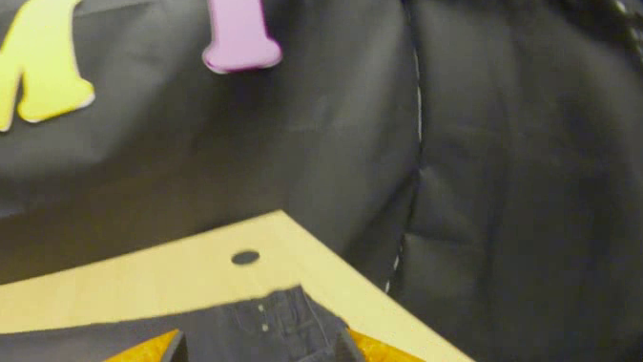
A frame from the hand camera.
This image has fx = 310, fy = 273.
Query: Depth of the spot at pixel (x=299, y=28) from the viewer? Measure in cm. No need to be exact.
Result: Roughly 60 cm.
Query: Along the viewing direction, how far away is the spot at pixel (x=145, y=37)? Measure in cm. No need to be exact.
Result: Roughly 44 cm.
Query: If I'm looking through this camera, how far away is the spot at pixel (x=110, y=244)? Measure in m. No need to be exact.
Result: Roughly 0.51 m.
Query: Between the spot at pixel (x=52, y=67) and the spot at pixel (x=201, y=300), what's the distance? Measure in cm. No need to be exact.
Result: Roughly 54 cm.
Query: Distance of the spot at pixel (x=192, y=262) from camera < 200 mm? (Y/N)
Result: N.
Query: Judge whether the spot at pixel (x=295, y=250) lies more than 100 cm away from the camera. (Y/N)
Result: N.
